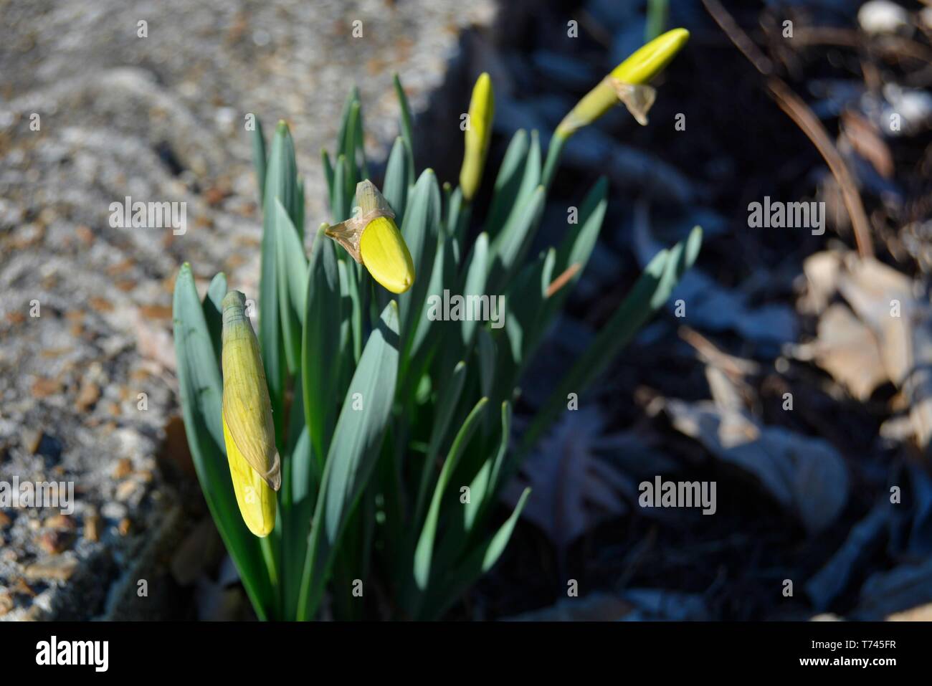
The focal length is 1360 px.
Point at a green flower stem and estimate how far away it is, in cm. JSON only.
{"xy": [271, 570], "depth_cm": 37.9}
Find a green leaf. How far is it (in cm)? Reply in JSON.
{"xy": [211, 436], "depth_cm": 36.4}
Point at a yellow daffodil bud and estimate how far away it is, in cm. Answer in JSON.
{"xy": [247, 419], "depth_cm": 30.0}
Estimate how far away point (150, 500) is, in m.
0.420
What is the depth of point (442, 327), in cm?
39.2
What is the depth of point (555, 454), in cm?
50.9
